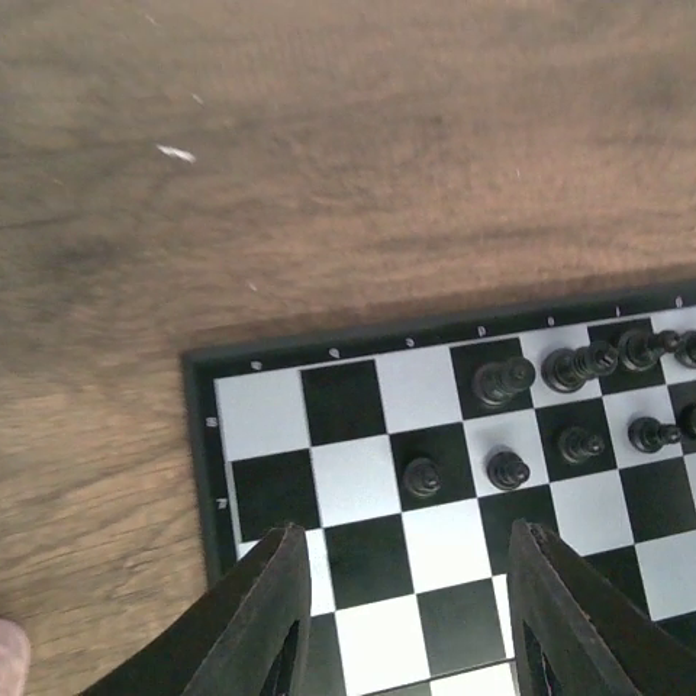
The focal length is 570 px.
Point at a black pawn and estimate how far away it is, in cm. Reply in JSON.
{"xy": [648, 434], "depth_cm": 23.8}
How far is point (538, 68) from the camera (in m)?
0.291
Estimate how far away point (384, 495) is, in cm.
22.7
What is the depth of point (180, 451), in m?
0.235
